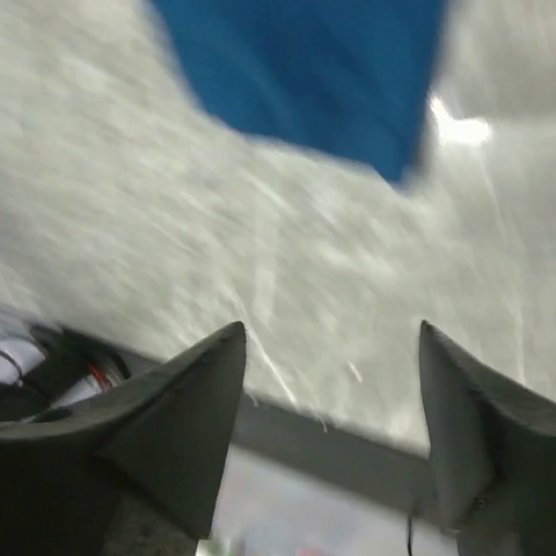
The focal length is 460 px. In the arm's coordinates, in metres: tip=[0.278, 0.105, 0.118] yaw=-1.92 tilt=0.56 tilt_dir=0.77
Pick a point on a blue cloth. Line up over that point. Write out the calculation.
Blue cloth: at (328, 75)
Going straight down, the gripper lands at: (442, 202)
Offset right in the picture: about -0.057 m
Offset up in the picture: about 0.054 m
Picture right, in the arm's axes = (cos(yaw), sin(yaw)) = (cos(-1.92), sin(-1.92)) = (-0.342, -0.940)
Picture up, in the arm's axes = (-sin(yaw), cos(yaw)) = (0.940, -0.342)
Move = offset right * picture right + offset up * picture up = -0.057 * (-0.342, -0.940) + 0.054 * (0.940, -0.342) = (0.070, 0.035) m
Target = tip + move = (0.278, 0.105) + (0.070, 0.035) = (0.348, 0.140) m
Distance to move = sqrt(0.070^2 + 0.035^2) = 0.078 m
Lined up already (within 0.02 m)? 0.078 >= 0.02, so no
